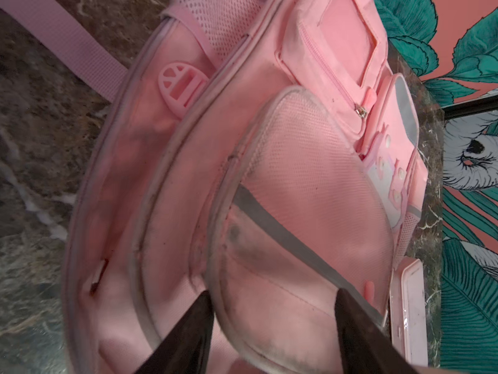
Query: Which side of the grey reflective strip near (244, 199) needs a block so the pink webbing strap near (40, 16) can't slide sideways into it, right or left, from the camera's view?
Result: left
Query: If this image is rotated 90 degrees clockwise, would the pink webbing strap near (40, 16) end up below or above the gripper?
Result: above
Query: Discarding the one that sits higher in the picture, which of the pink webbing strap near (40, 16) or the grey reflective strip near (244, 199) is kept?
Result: the grey reflective strip
